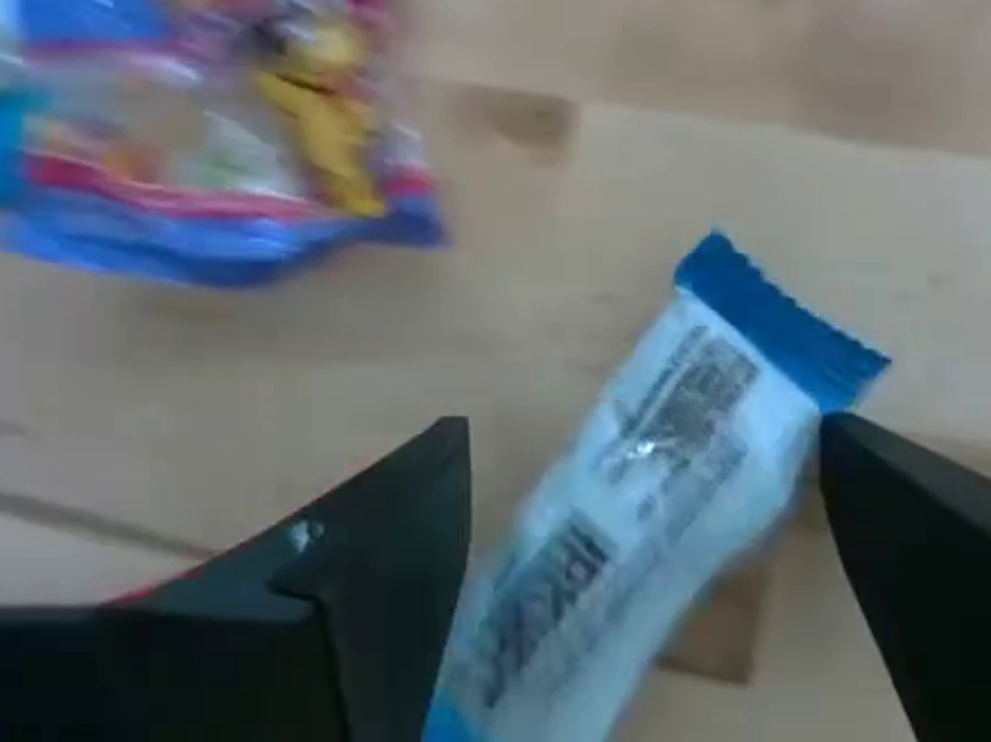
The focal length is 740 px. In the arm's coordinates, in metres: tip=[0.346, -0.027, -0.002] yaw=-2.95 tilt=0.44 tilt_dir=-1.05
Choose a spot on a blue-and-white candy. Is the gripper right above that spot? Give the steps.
Blue-and-white candy: at (659, 471)
Where the gripper would land: (670, 452)
Offset right in the picture ≈ -0.001 m
Offset up in the picture ≈ -0.002 m
Picture right, in the arm's axes = (cos(yaw), sin(yaw)) = (cos(-2.95), sin(-2.95)) = (-0.982, -0.190)
Picture up, in the arm's axes = (-sin(yaw), cos(yaw)) = (0.190, -0.982)
Move = offset right * picture right + offset up * picture up = -0.001 * (-0.982, -0.190) + (-0.002) * (0.190, -0.982) = (0.001, 0.002) m
Goal = tip + move = (0.346, -0.027) + (0.001, 0.002) = (0.347, -0.025) m
Distance to move = sqrt(0.001^2 + 0.002^2) = 0.002 m
Lined up (within 0.02 m)? 0.002 < 0.02, so yes
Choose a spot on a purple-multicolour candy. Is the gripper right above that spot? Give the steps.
Purple-multicolour candy: at (173, 84)
Where the gripper would land: (670, 452)
Offset right in the picture ≈ -0.082 m
Offset up in the picture ≈ 0.060 m
Picture right, in the arm's axes = (cos(yaw), sin(yaw)) = (cos(-2.95), sin(-2.95)) = (-0.982, -0.190)
Picture up, in the arm's axes = (-sin(yaw), cos(yaw)) = (0.190, -0.982)
Move = offset right * picture right + offset up * picture up = -0.082 * (-0.982, -0.190) + 0.060 * (0.190, -0.982) = (0.092, -0.043) m
Goal = tip + move = (0.346, -0.027) + (0.092, -0.043) = (0.438, -0.070) m
Distance to move = sqrt(0.092^2 + (-0.043)^2) = 0.102 m
Lined up (within 0.02 m)? 0.102 >= 0.02, so no
